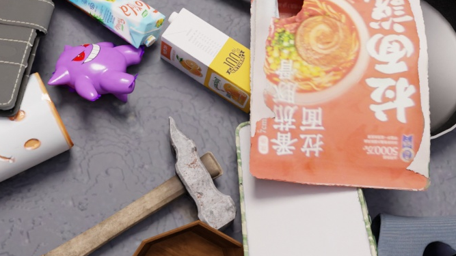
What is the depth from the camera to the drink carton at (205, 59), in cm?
66.8
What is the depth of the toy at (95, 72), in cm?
65.1
